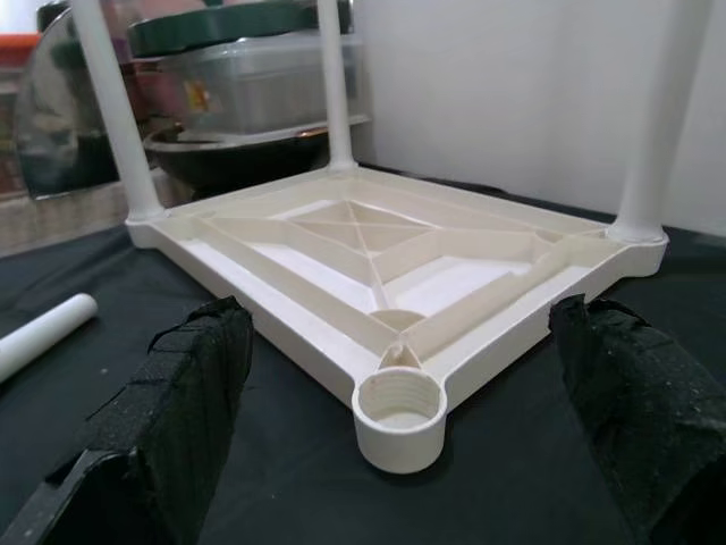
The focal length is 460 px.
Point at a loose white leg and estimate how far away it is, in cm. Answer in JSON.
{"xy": [45, 336], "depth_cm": 40.8}
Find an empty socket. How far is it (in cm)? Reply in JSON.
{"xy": [396, 416], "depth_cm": 28.9}
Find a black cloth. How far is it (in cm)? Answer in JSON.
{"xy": [511, 476], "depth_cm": 26.9}
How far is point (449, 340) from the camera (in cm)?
34.1
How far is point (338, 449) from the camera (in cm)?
29.5
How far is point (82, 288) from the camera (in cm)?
52.1
